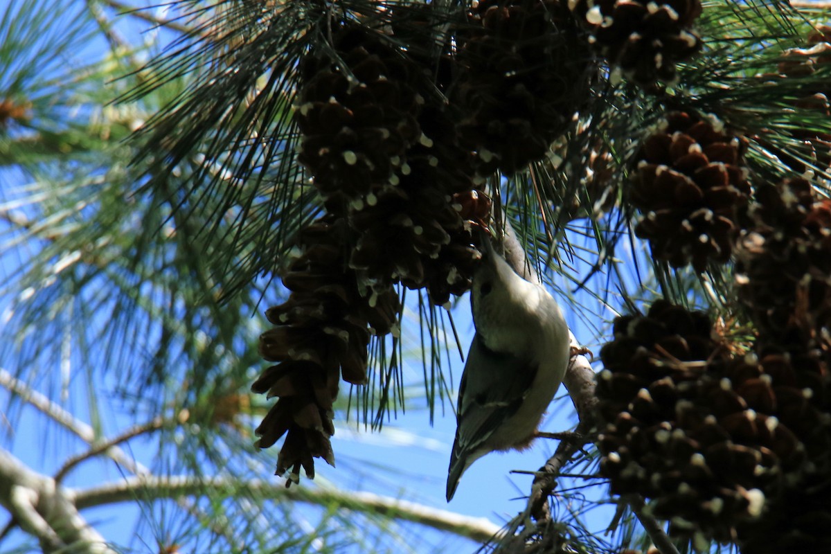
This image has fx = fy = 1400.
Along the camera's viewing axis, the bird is 82.0 cm out.
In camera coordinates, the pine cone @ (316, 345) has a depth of 63.2 cm.
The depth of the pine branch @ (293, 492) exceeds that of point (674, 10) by 50.3 cm.
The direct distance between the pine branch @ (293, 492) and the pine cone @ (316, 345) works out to 43.9 cm.
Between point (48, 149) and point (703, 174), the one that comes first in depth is point (703, 174).
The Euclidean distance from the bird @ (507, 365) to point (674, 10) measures 31.9 cm.
